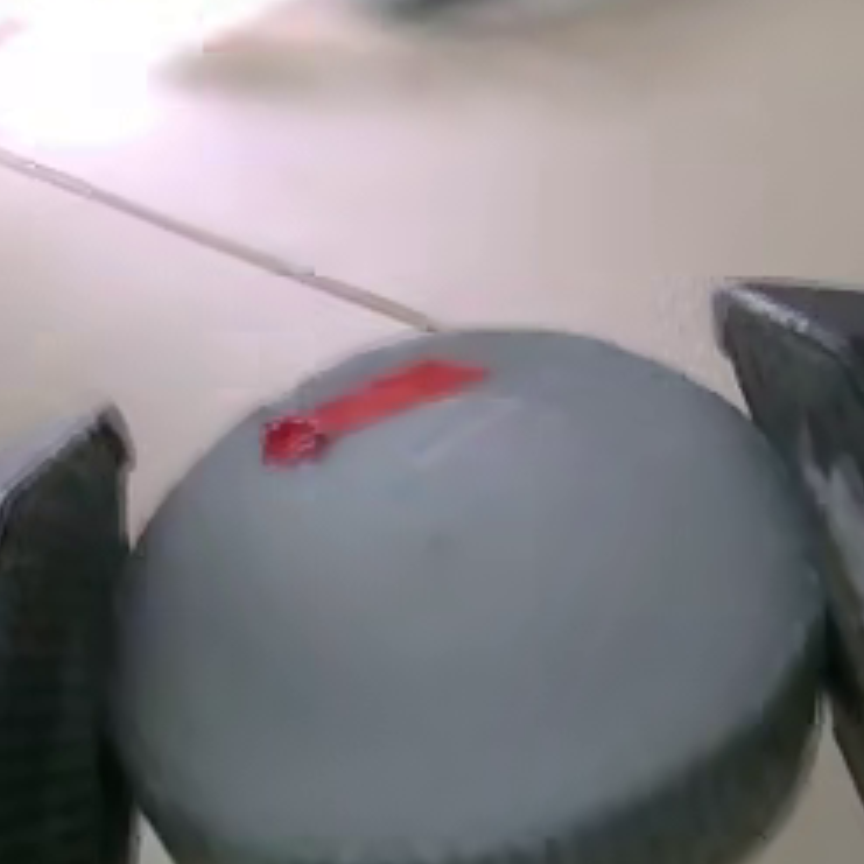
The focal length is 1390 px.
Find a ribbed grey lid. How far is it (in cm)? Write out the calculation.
Location: (473, 673)
Endpoints: (120, 654), (816, 654)
Size in the image = 816 − 120 = 696 px
Actual size ≈ 4.1 cm
Depth = focal length × actual size ÷ size in the image = 1390 × 4.1 ÷ 696 = 8.2 cm
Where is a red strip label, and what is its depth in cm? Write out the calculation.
Location: (295, 438)
Endpoints: (264, 452), (475, 367)
Size in the image = √((475 − 264)² + (452 − 367)²) = 227 px
Actual size ≈ 1.7 cm
Depth = focal length × actual size ÷ size in the image = 1390 × 1.7 ÷ 227 = 10.4 cm
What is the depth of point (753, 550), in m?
0.079
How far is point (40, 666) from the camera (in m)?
0.079
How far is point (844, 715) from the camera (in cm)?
7.9
